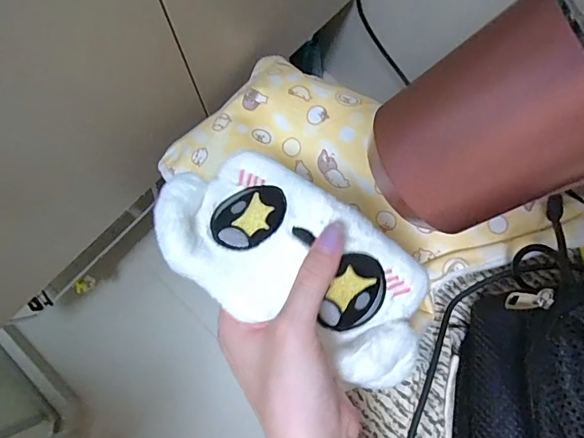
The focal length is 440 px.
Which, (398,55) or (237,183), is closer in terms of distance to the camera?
(237,183)

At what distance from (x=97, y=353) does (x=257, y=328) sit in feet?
2.662

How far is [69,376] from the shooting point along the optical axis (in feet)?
2.899

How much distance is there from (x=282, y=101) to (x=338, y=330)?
246mm

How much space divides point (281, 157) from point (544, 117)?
27.4 cm

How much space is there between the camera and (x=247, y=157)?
0.993ft

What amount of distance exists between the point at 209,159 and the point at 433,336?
24.5cm

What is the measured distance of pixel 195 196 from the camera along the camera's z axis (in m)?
0.281

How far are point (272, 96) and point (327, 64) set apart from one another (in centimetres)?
42.3

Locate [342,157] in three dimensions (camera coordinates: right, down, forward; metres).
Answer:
(0.046, -0.056, 0.409)

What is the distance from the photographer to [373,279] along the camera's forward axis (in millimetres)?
264

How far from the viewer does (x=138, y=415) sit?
35.84 inches

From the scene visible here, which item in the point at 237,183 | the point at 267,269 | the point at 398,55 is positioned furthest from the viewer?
the point at 398,55

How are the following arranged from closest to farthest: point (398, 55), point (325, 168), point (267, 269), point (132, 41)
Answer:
point (267, 269) < point (325, 168) < point (132, 41) < point (398, 55)

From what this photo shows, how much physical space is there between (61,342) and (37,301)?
21.6cm

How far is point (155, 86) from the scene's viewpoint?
2.131ft

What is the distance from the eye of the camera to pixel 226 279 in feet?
0.804

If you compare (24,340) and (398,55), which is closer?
(398,55)

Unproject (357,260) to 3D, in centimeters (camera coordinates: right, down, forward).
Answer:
(3.8, 2.4, 25.6)

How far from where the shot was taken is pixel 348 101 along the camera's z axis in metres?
0.427

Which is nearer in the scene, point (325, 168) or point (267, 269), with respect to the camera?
point (267, 269)

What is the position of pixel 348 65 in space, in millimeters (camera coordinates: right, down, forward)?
(104, -280, 807)

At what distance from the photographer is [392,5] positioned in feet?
2.125
